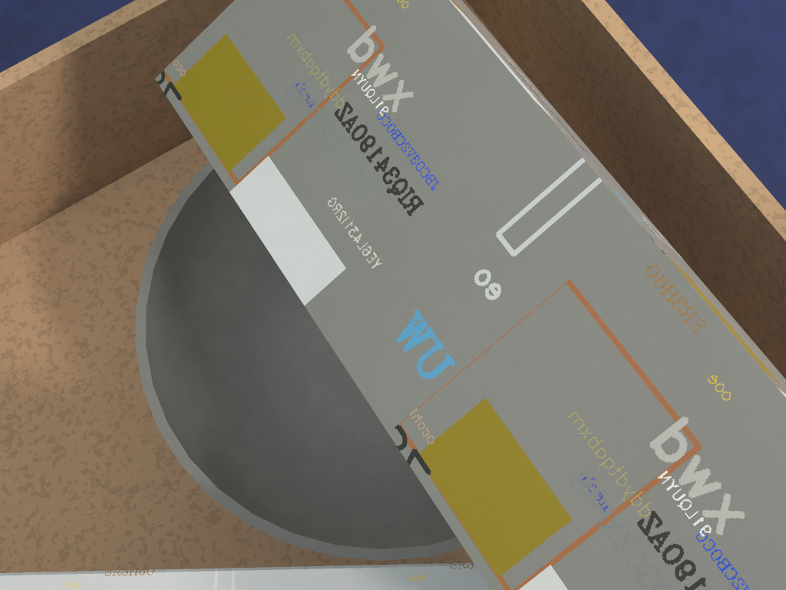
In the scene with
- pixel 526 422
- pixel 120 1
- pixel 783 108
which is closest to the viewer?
pixel 526 422

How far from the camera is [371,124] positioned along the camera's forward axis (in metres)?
0.284

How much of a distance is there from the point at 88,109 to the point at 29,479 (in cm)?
11.8

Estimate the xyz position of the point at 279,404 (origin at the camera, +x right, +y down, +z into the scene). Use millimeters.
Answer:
(-35, 34, 391)

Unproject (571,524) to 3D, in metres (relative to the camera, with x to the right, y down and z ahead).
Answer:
(0.035, 0.045, 0.244)

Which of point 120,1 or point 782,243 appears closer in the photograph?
point 782,243

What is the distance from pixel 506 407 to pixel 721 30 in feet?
0.786

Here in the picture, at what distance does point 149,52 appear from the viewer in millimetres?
388

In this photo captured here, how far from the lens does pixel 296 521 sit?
1.143 ft

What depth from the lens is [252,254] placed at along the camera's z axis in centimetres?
39.8

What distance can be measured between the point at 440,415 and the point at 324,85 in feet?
0.275

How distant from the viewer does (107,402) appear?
1.318 feet

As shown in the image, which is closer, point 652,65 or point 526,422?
point 526,422

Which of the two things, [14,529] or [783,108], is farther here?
[783,108]

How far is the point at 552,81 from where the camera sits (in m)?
0.418

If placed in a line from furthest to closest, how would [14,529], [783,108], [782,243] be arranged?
[783,108] → [14,529] → [782,243]

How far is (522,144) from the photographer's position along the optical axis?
0.266 meters

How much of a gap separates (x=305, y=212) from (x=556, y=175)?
6.0cm

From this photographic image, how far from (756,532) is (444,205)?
9.4 centimetres

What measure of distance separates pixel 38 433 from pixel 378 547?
129 mm

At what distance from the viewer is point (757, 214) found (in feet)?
1.100

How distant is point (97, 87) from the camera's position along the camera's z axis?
388 millimetres

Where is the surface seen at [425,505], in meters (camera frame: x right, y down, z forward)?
(0.010, 0.061, 0.366)
